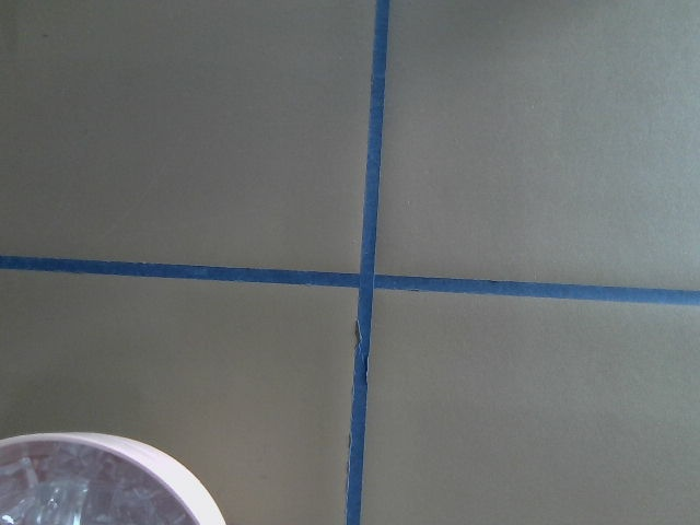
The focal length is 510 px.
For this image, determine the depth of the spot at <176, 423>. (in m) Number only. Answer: 0.359
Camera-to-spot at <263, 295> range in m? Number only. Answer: 0.365
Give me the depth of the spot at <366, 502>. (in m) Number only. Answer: 0.347
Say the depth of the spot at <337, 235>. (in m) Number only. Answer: 0.367
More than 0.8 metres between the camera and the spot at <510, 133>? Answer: No
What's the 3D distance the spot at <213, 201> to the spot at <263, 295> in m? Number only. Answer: 0.079
